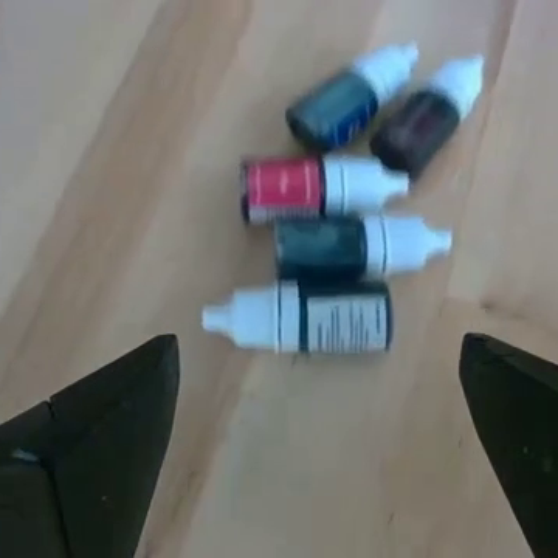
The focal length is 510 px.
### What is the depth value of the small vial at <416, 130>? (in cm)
15 cm

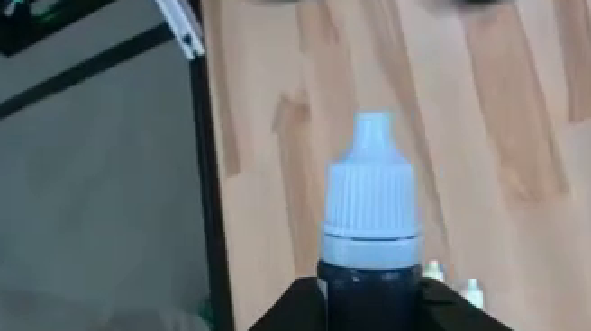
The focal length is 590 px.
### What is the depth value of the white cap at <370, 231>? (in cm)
9 cm

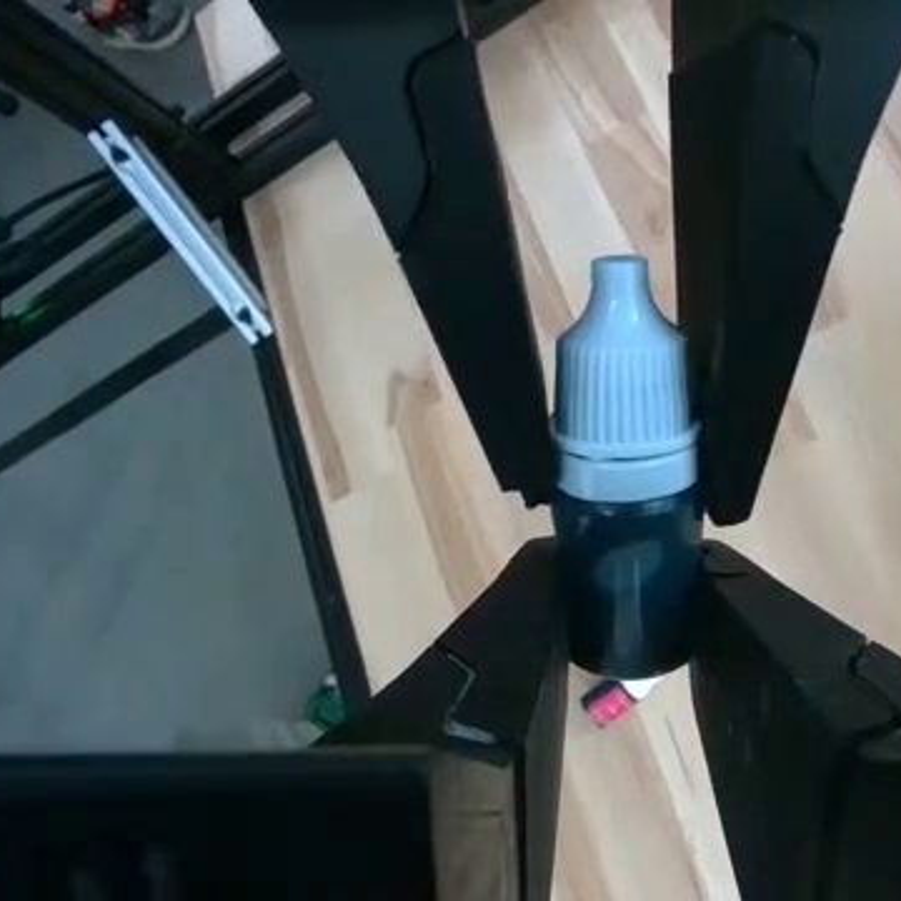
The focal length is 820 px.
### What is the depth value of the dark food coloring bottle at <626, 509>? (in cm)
9 cm

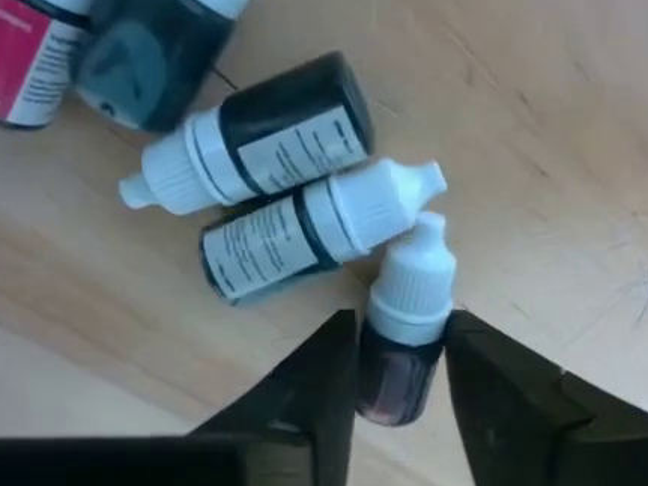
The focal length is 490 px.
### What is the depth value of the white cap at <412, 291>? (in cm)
10 cm

